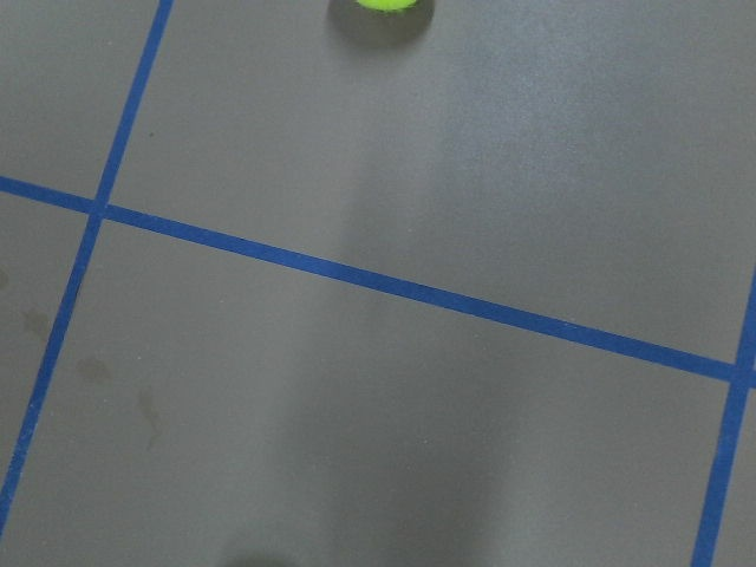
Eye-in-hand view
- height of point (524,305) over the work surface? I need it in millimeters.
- 0 mm
